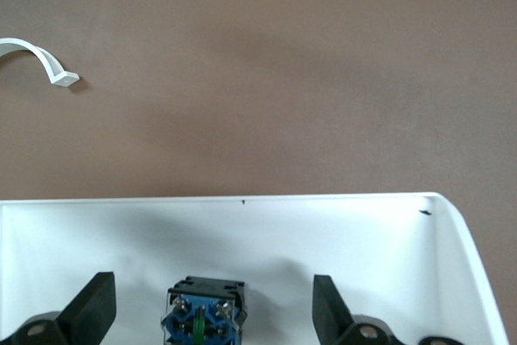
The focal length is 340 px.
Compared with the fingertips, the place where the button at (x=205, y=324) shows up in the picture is lower.
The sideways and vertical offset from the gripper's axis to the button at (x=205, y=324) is 0.2 inches left and 0.7 inches down.
